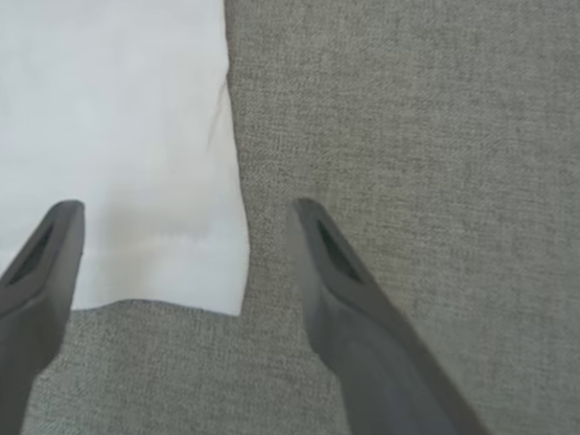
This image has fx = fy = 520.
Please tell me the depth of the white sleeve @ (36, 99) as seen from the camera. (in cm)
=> 12.2
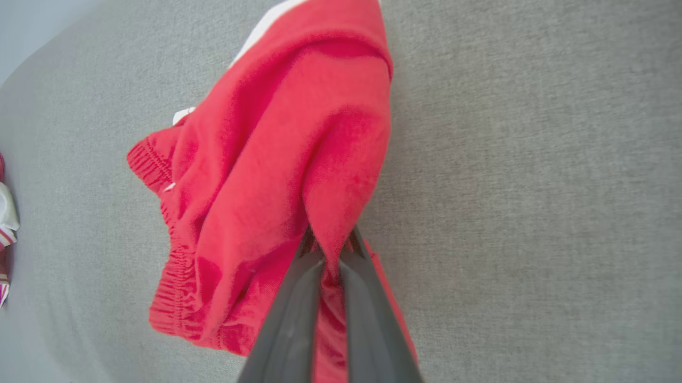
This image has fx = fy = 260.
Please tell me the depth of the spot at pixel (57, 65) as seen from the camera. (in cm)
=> 28.2
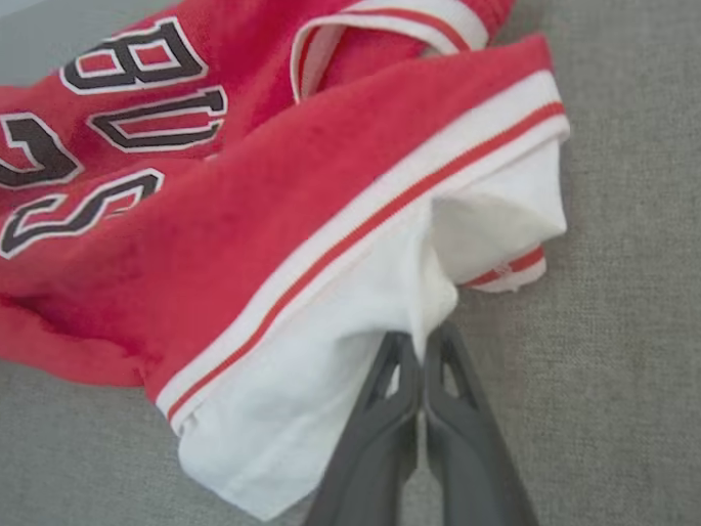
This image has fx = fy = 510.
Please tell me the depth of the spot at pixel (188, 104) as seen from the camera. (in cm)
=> 21.8
